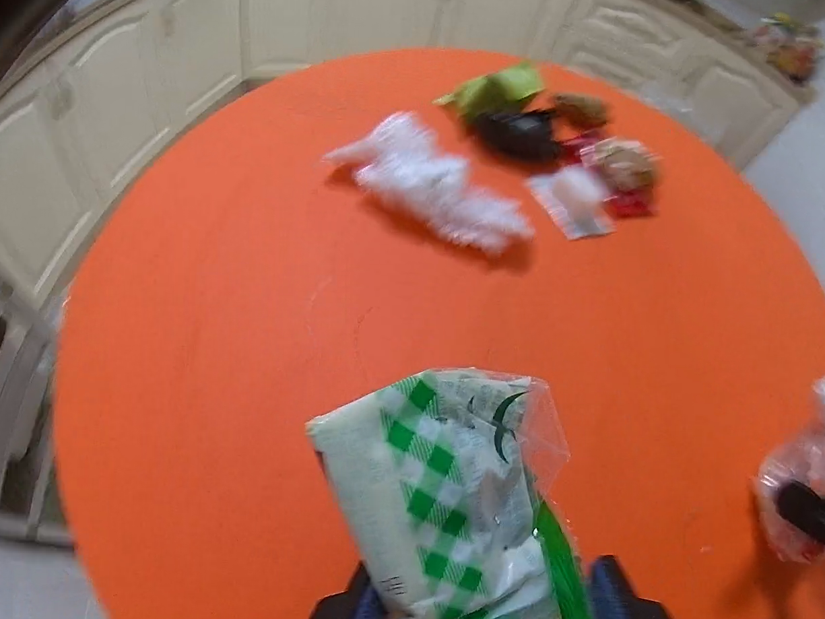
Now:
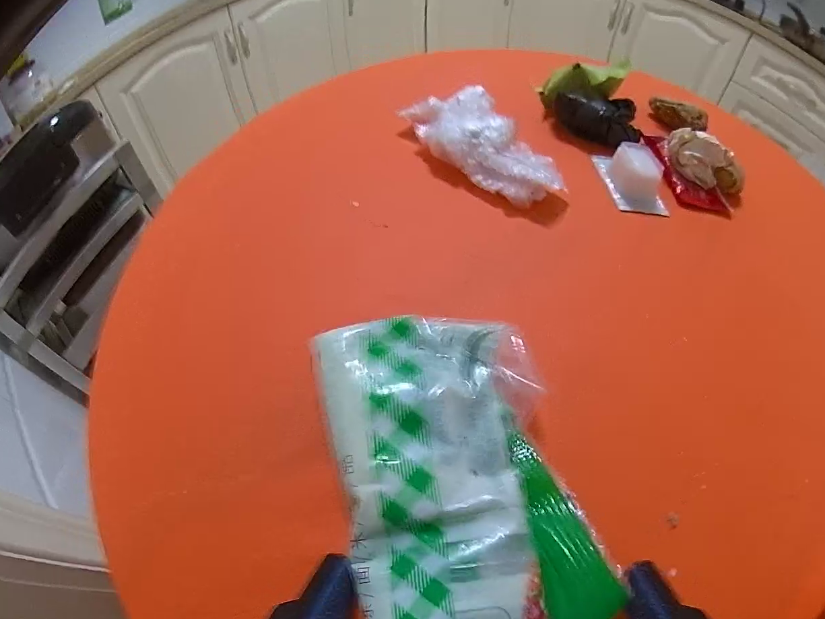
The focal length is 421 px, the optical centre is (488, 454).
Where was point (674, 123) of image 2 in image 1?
[580, 121]
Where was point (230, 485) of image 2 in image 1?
hidden
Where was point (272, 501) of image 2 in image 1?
hidden
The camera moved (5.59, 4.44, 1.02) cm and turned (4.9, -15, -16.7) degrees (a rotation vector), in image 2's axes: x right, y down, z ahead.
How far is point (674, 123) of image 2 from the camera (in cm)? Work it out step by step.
Match in image 1: (580, 121)
Lens distortion: too large to triangulate
Depth ≈ 19.6 cm
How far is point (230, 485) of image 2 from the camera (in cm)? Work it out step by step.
Match in image 1: hidden, so can't triangulate
Depth ≈ 11.7 cm
